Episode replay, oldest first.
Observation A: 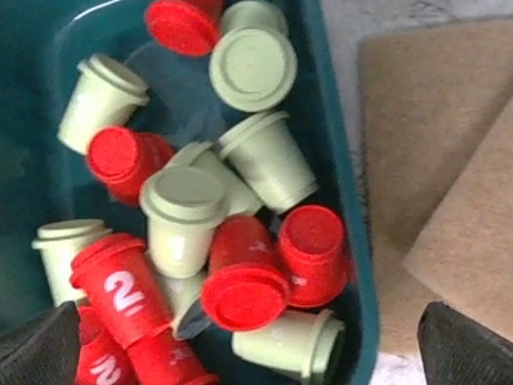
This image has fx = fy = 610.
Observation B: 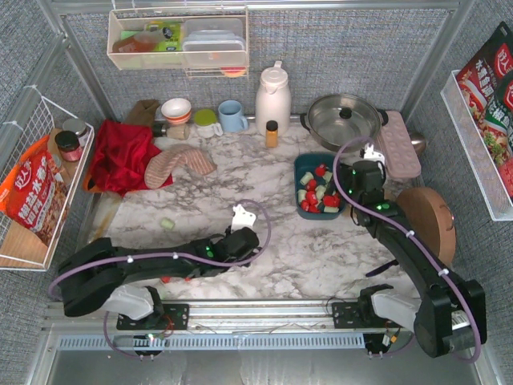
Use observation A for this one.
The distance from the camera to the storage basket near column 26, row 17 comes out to 0.309 metres.
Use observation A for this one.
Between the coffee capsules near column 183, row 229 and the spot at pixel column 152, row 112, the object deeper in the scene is the spot at pixel column 152, row 112.
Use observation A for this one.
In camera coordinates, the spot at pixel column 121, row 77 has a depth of 0.287 metres.
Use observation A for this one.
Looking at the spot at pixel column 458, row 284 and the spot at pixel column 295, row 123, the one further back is the spot at pixel column 295, row 123.
